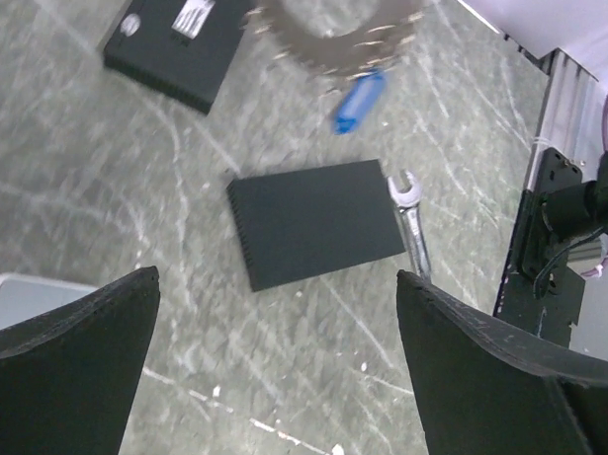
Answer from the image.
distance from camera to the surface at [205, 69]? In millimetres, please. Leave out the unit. 386
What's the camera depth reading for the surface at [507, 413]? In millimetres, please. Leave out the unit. 72
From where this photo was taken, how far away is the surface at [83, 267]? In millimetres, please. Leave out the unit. 330
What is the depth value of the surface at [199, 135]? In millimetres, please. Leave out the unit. 395
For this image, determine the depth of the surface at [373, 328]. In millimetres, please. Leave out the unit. 423
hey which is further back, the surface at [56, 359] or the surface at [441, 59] surface at [441, 59]
